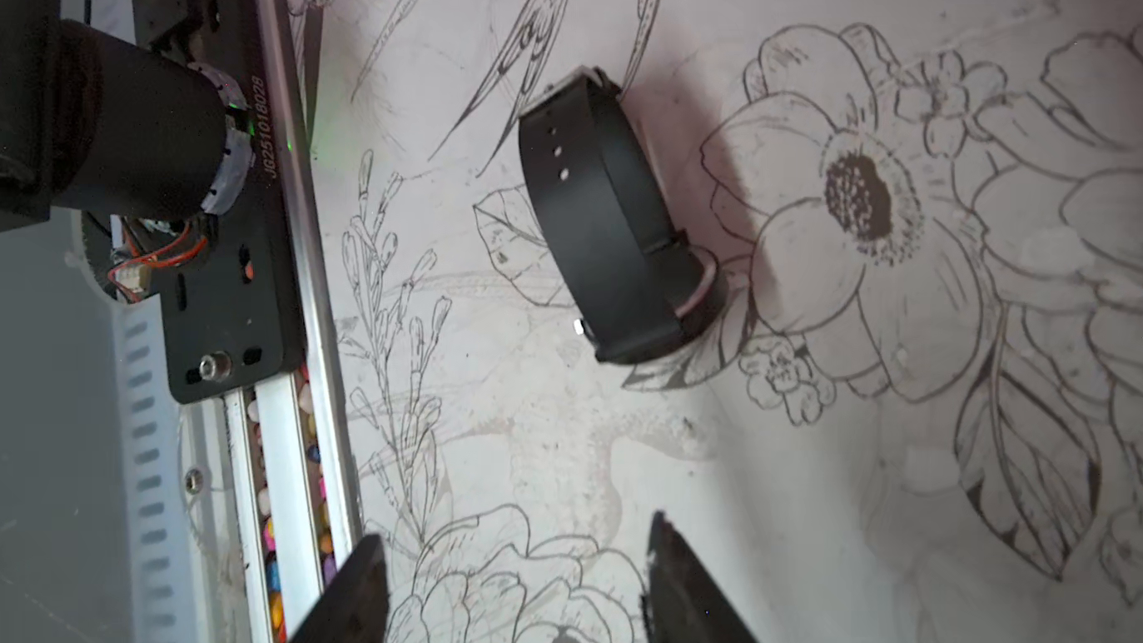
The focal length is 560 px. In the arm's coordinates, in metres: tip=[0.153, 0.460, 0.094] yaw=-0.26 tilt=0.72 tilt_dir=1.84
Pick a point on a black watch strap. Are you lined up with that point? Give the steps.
Black watch strap: at (644, 283)
Going straight down, the gripper lands at: (632, 465)
Offset right in the picture ≈ 0.014 m
Offset up in the picture ≈ 0.047 m
Picture right, in the arm's axes = (cos(yaw), sin(yaw)) = (cos(-0.26), sin(-0.26)) = (0.966, -0.257)
Picture up, in the arm's axes = (-sin(yaw), cos(yaw)) = (0.257, 0.966)
Move = offset right · picture right + offset up · picture up = 0.014 · (0.966, -0.257) + 0.047 · (0.257, 0.966) = (0.026, 0.042) m
Goal = tip + move = (0.153, 0.460) + (0.026, 0.042) = (0.179, 0.502) m
Length of the move = √(0.026² + 0.042²) = 0.049 m
Lined up (within 0.02 m)? 0.049 ≥ 0.02, so no
